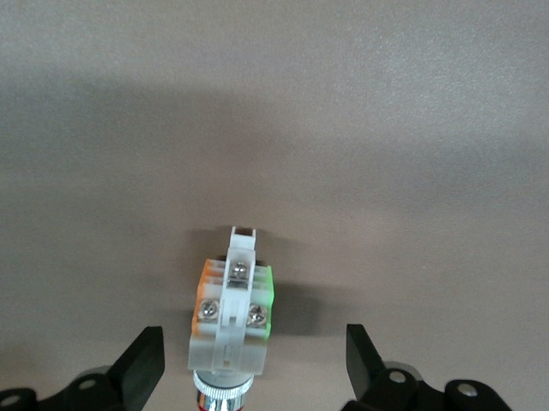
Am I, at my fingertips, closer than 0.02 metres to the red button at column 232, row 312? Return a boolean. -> false
